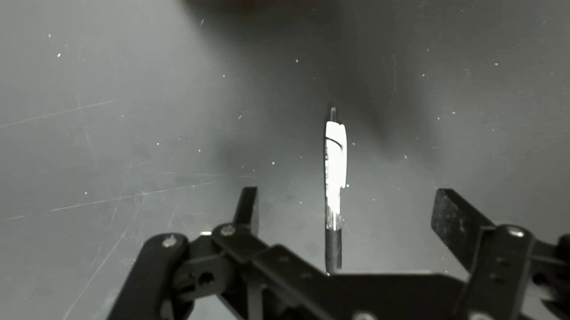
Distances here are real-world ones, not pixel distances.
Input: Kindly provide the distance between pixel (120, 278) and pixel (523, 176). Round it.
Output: 31 cm.
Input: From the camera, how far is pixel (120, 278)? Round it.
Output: 25 cm.
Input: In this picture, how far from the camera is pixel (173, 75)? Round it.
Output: 22 cm.
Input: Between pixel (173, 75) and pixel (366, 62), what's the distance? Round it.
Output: 13 cm.
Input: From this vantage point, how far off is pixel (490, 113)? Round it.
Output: 23 cm.
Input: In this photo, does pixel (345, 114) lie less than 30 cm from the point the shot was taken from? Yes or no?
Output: Yes.
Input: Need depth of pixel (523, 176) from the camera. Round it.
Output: 24 cm.
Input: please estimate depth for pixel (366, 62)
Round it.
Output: 22 cm.
